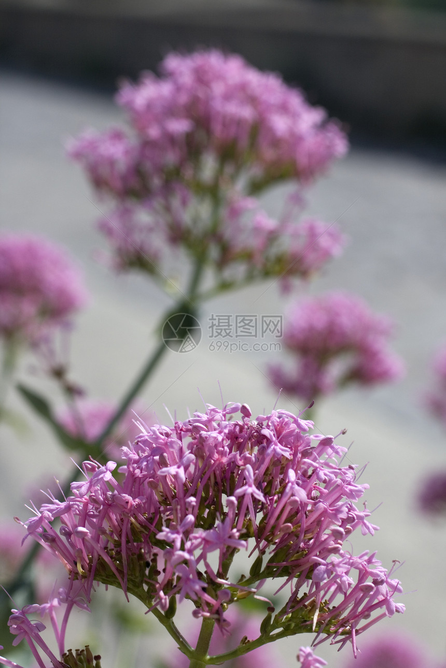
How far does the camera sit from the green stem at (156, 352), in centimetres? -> approximately 29.5 centimetres
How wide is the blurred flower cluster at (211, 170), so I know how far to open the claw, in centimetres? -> approximately 7.6 centimetres
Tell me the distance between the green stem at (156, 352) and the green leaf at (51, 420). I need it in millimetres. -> approximately 33 millimetres
